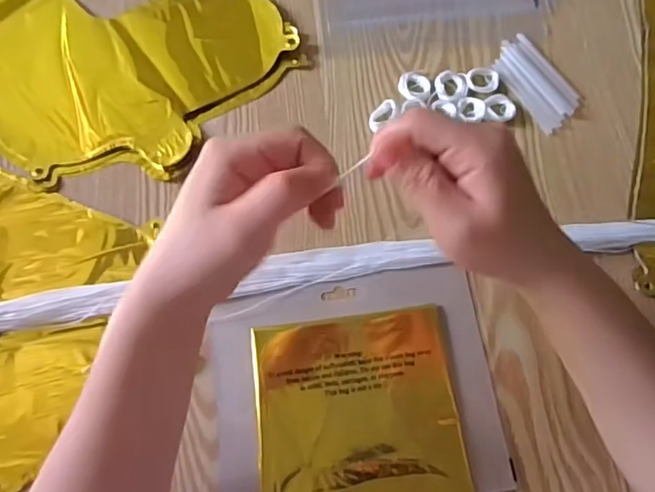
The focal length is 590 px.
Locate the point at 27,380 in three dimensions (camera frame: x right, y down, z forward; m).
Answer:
(-0.214, 0.097, 0.435)

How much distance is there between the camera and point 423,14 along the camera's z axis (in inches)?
20.90

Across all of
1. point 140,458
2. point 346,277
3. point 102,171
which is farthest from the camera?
point 102,171

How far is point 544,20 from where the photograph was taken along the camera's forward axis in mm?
520

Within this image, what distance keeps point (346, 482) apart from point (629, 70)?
1.356ft

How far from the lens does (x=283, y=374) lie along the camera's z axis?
41.8 cm

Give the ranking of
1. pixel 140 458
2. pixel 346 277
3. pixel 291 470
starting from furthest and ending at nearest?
pixel 346 277
pixel 291 470
pixel 140 458

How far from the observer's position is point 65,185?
19.22 inches

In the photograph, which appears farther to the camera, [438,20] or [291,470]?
[438,20]

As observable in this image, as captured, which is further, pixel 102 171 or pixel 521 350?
pixel 102 171

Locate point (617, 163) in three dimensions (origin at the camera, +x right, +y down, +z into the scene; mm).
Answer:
(239, -67, 470)

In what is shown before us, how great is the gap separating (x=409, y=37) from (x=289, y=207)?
0.323 meters

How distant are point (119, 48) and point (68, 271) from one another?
0.676 ft

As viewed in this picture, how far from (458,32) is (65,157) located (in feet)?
1.156

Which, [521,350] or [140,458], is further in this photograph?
[521,350]

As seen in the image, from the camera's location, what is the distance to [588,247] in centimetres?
43.6

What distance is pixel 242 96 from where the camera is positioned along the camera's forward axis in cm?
50.6

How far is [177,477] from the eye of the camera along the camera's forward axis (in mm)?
405

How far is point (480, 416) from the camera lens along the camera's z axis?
40.7 centimetres

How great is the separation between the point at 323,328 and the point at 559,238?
7.63 inches

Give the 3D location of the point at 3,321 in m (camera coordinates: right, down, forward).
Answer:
(-0.230, 0.054, 0.434)

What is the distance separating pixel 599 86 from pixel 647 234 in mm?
148

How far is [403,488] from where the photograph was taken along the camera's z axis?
1.299 feet
